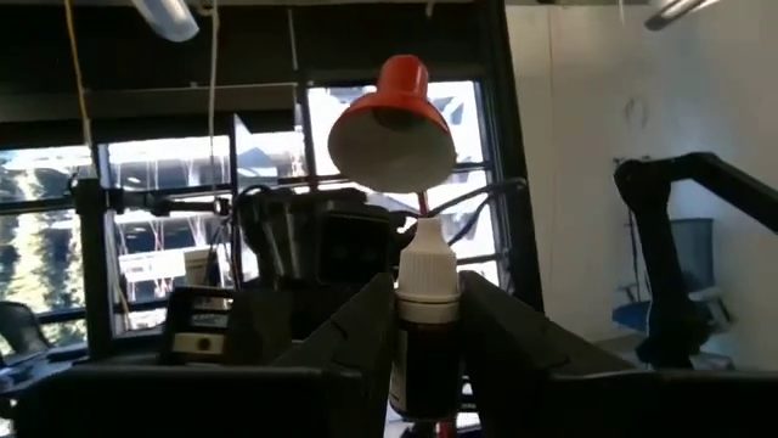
<question>Do you know how wide the white cap is?</question>
<answer>13 mm</answer>
<question>The white cap is how far from the camera?</question>
<answer>93 mm</answer>
